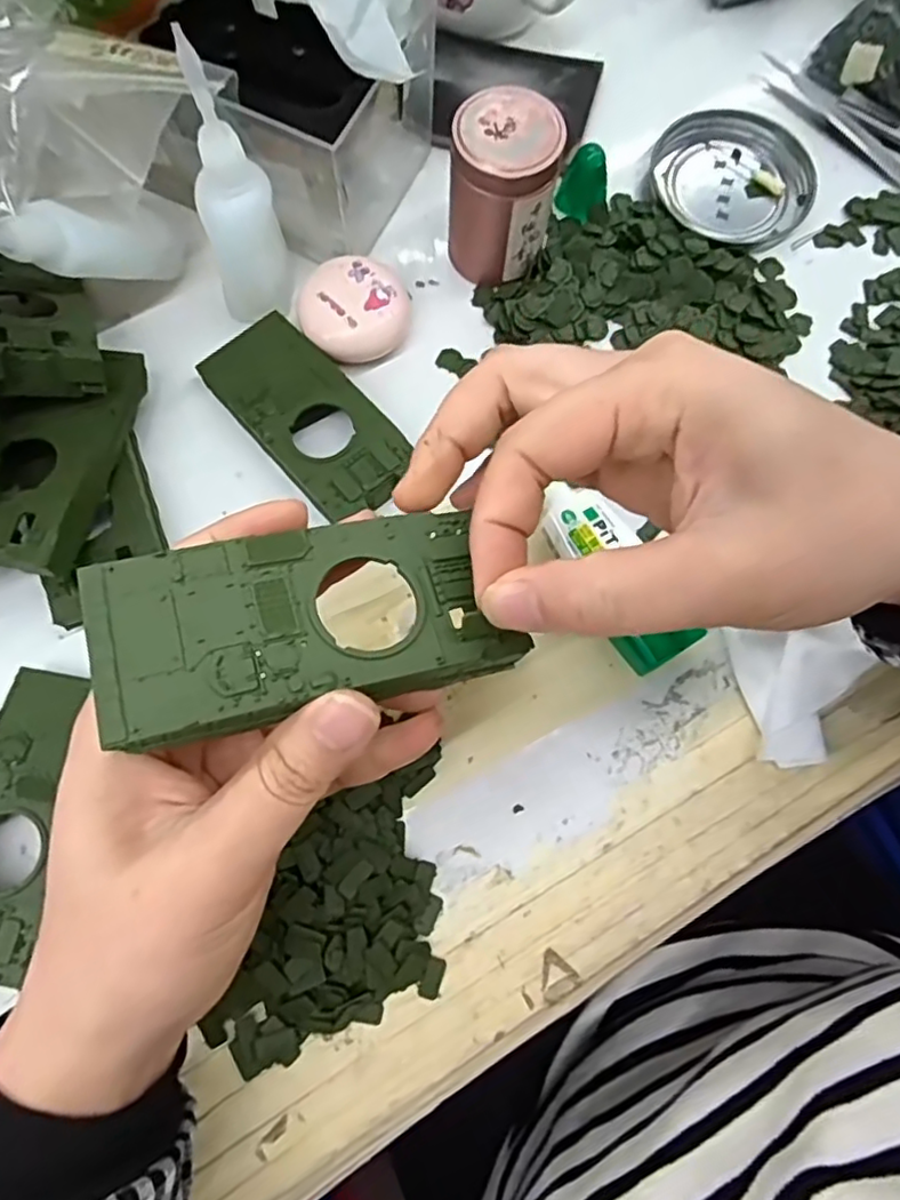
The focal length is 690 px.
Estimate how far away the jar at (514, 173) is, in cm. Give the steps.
Endpoints: (509, 86), (504, 282)
Real span ≈ 8.6 cm
Span in pixels = √((509 - 504)² + (282 - 86)²) = 196 px
Distance from the camera = focal length · real span / span in pixels = 690 · 8.6 / 196 = 30.3 cm
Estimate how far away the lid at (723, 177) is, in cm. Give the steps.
Endpoints: (649, 180), (817, 180)
Real span ≈ 8.4 cm
Span in pixels = 817 - 649 = 168 px
Distance from the camera = focal length · real span / span in pixels = 690 · 8.4 / 168 = 34.5 cm
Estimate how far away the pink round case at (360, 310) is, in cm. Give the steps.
Endpoints: (295, 309), (411, 309)
Real span ≈ 5.2 cm
Span in pixels = 411 - 295 = 116 px
Distance from the camera = focal length · real span / span in pixels = 690 · 5.2 / 116 = 30.9 cm
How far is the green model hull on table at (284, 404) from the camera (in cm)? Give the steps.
Endpoints: (236, 337), (386, 502)
Real span ≈ 9.6 cm
Span in pixels = √((386 - 236)² + (502 - 337)²) = 223 px
Distance from the camera = focal length · real span / span in pixels = 690 · 9.6 / 223 = 29.7 cm
